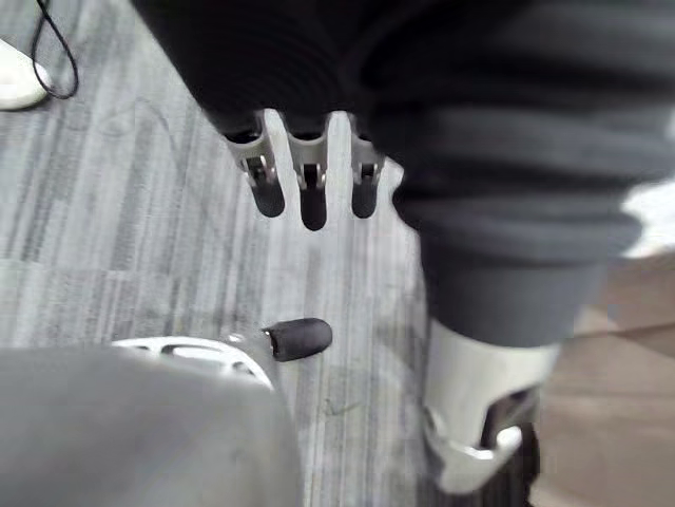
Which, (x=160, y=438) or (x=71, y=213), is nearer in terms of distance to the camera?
(x=160, y=438)

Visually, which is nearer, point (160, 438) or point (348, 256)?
point (160, 438)

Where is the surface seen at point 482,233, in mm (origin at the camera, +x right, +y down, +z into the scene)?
(26, -6, 61)

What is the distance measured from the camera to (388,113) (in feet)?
0.21

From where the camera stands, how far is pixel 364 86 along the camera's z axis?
63 mm

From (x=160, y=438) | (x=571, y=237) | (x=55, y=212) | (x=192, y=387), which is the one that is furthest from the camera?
(x=55, y=212)

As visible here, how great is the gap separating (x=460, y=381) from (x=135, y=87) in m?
0.75

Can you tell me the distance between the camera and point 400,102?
2.39 inches

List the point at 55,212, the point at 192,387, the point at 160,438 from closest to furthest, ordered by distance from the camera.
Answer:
1. the point at 160,438
2. the point at 192,387
3. the point at 55,212

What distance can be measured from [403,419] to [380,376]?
0.283ft

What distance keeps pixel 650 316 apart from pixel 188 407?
408 millimetres

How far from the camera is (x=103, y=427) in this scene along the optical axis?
0.377ft

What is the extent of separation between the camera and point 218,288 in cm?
54.8

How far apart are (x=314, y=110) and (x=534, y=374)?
8.3 cm

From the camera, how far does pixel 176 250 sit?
1.788ft

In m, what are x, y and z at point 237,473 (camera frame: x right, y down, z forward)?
(-0.054, 0.105, 0.159)

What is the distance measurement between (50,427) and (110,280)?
0.49m

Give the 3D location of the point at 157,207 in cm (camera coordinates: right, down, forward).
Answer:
(-32.8, -9.6, 55.3)

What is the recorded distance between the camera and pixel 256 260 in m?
0.57

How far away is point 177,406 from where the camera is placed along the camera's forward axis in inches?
5.81

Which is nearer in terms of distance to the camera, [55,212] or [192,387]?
[192,387]

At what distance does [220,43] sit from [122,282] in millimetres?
565

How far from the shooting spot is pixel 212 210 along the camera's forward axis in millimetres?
574
